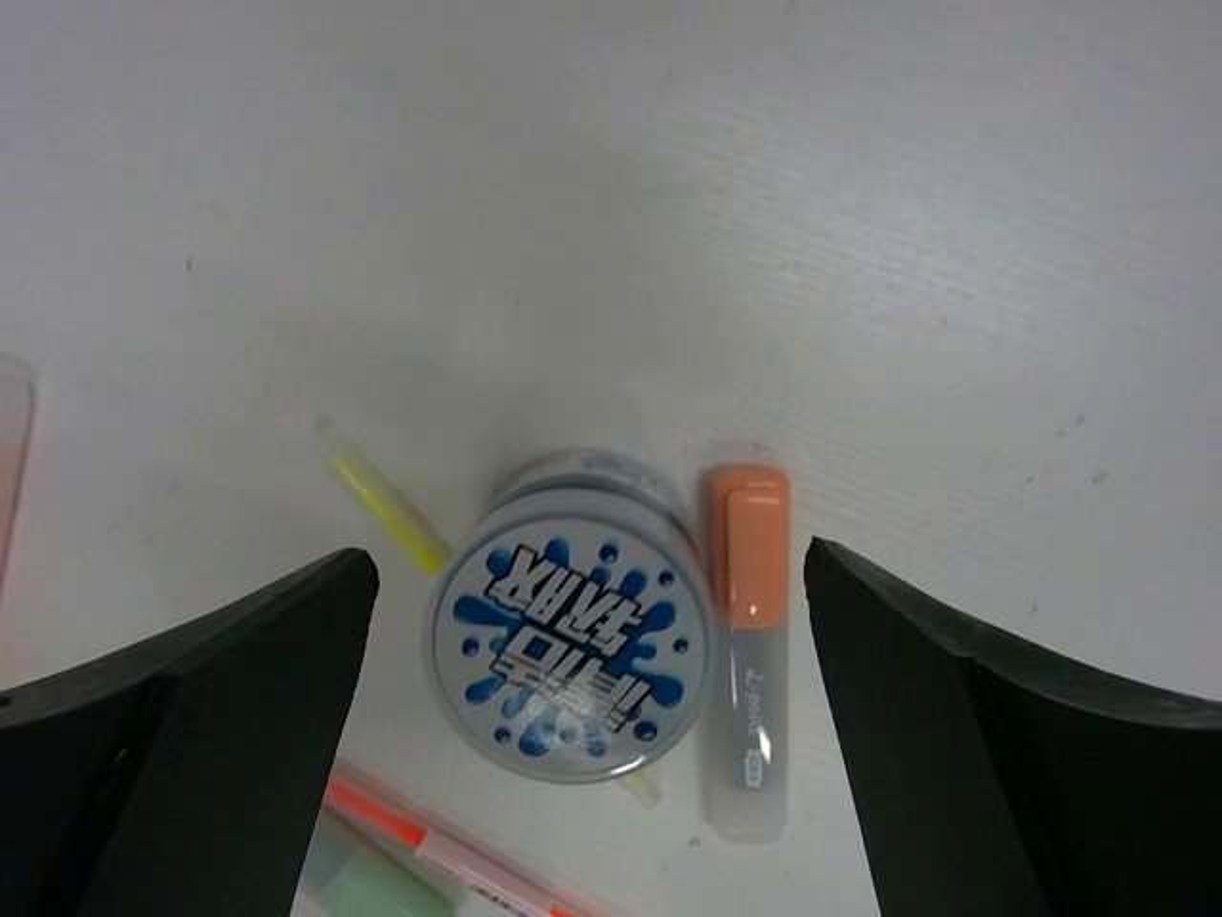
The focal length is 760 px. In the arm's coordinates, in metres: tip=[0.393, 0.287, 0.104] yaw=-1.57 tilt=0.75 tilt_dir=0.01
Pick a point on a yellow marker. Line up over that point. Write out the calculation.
Yellow marker: pixel (379, 505)
Going straight down, the gripper lands at: (590, 553)
Offset right in the image ≈ -0.066 m
Offset up in the image ≈ -0.001 m
Image right, in the arm's axes = (cos(yaw), sin(yaw)) = (cos(-1.57), sin(-1.57)) = (0.001, -1.000)
Image up, in the arm's axes = (-sin(yaw), cos(yaw)) = (1.000, 0.001)
Move = offset right · image right + offset up · image up = -0.066 · (0.001, -1.000) + (-0.001) · (1.000, 0.001) = (-0.001, 0.066) m
Target = tip + move = (0.393, 0.287) + (-0.001, 0.066) = (0.392, 0.353) m
Distance to move = √((-0.001)² + 0.066²) = 0.066 m
Already lined up (within 0.02 m)? 0.066 ≥ 0.02, so no
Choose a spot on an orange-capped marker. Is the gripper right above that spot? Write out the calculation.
Orange-capped marker: pixel (745, 652)
Going straight down, the gripper lands at: (590, 553)
Offset right in the image ≈ 0.042 m
Offset up in the image ≈ -0.046 m
Image right, in the arm's axes = (cos(yaw), sin(yaw)) = (cos(-1.57), sin(-1.57)) = (0.001, -1.000)
Image up, in the arm's axes = (-sin(yaw), cos(yaw)) = (1.000, 0.001)
Move = offset right · image right + offset up · image up = 0.042 · (0.001, -1.000) + (-0.046) · (1.000, 0.001) = (-0.046, -0.042) m
Target = tip + move = (0.393, 0.287) + (-0.046, -0.042) = (0.347, 0.245) m
Distance to move = √((-0.046)² + (-0.042)²) = 0.062 m
Lined up (within 0.02 m)? 0.062 ≥ 0.02, so no
